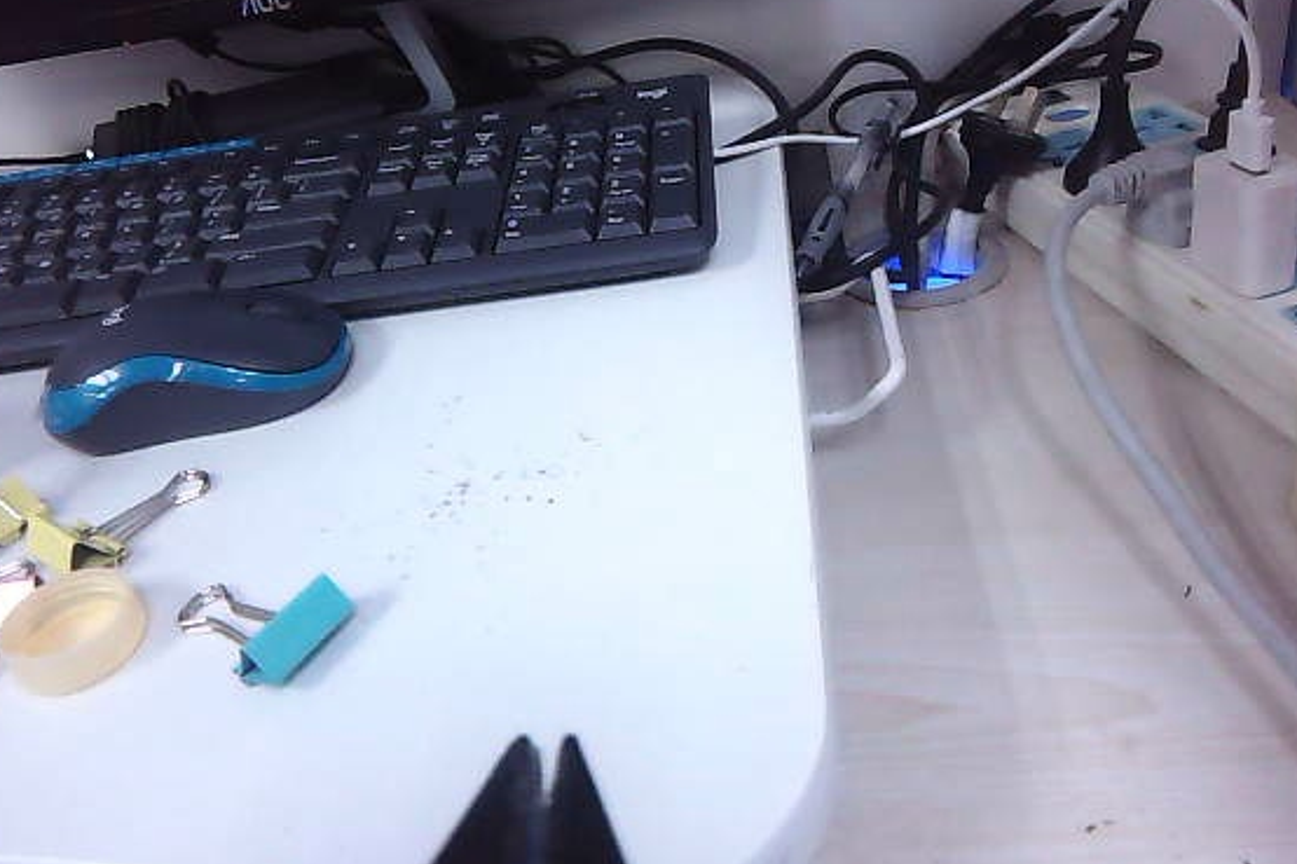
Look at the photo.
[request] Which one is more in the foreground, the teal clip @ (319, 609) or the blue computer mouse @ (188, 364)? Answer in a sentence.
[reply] Comparing the teal clip @ (319, 609) with the blue computer mouse @ (188, 364), the nearer to the camera is the teal clip.
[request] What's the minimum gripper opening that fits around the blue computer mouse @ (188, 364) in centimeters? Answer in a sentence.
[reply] The blue computer mouse @ (188, 364) measures 4.8 centimeters across.
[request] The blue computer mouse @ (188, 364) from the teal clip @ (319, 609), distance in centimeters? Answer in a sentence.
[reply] A string stretched from the blue computer mouse @ (188, 364) to the teal clip @ (319, 609) would measure 11.9 centimeters.
